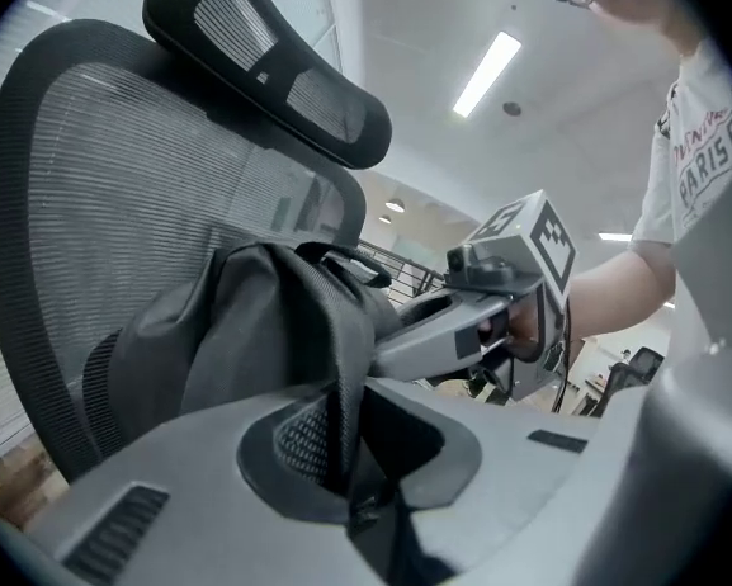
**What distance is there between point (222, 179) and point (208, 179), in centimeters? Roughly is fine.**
2 centimeters

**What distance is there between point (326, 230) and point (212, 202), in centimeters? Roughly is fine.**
20 centimeters

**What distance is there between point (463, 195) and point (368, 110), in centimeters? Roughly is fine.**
326 centimeters

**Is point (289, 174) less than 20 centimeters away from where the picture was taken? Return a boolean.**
false

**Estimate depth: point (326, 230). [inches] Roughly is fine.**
13 inches

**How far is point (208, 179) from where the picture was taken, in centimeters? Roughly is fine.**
15 centimeters

